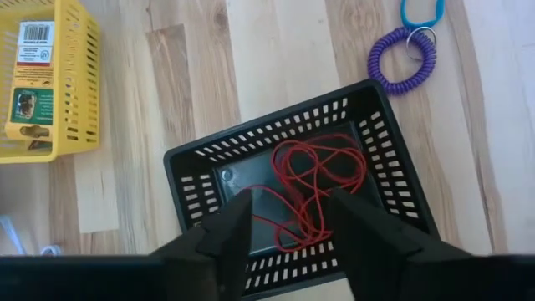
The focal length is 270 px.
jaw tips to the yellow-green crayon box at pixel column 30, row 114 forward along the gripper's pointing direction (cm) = 14.9
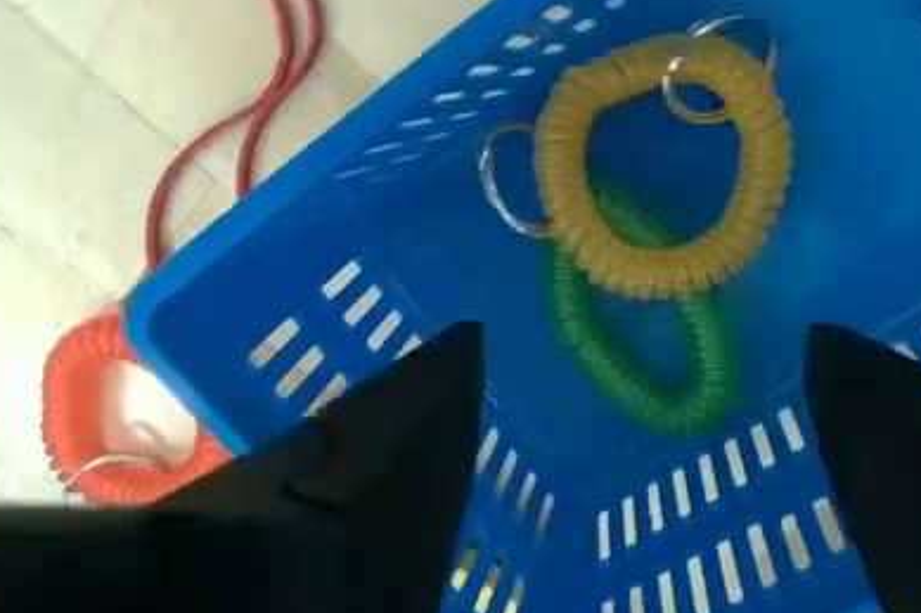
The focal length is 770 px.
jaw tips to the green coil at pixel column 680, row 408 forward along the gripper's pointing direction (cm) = 5.2
